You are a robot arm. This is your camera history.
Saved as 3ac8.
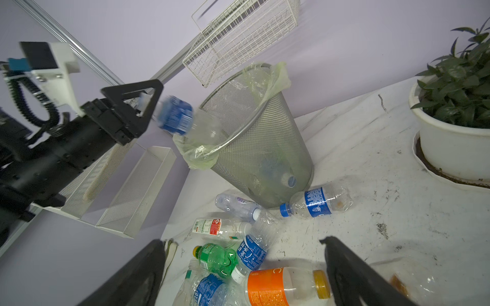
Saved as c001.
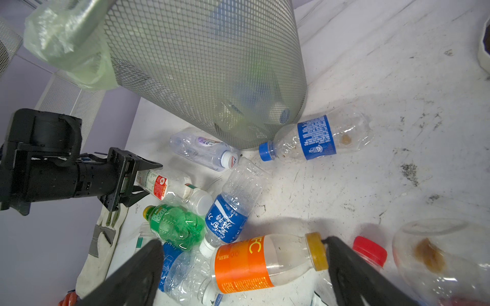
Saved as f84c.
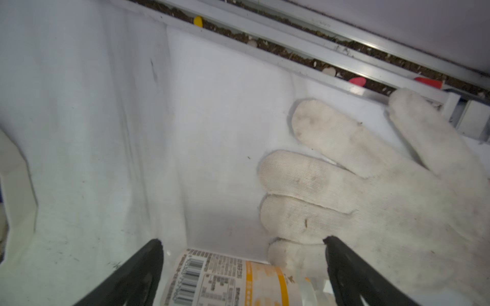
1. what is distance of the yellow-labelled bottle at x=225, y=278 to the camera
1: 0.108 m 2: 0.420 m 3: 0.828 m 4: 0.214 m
1
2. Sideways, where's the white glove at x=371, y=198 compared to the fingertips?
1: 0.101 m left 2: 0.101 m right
2
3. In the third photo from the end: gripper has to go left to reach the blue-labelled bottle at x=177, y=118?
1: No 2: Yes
2
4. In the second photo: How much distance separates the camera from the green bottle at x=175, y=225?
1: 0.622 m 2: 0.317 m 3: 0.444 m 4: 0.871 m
2
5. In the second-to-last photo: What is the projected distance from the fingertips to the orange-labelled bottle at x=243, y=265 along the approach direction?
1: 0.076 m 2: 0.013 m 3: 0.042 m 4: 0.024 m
1
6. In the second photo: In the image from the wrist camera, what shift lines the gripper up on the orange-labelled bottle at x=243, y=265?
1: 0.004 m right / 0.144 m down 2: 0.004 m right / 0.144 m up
1
